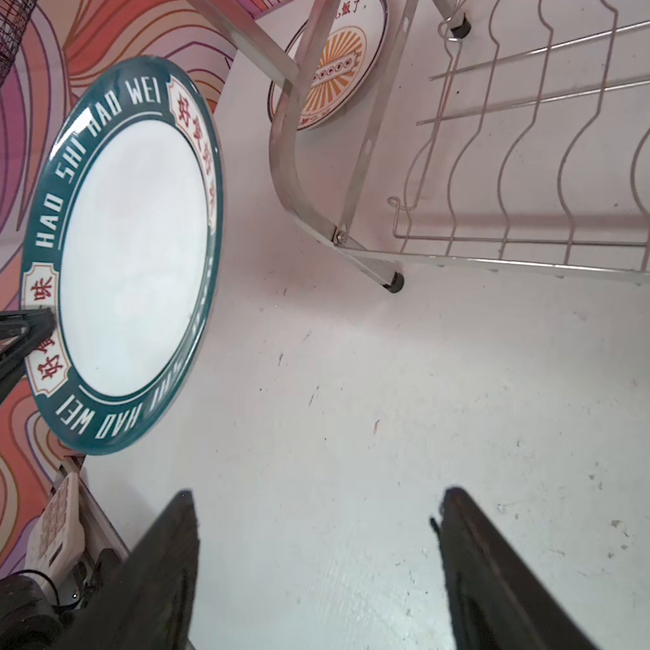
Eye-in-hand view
**Question:** Right or left: which way to slide the gripper toward the plate seen at x=124, y=225?
**Answer:** Pretty sure it's left.

**Question:** The plate seen at x=124, y=225: how far in front of the fingers, along the direction the hand points? I need it in cm.
**Answer:** Around 17.6 cm to go.

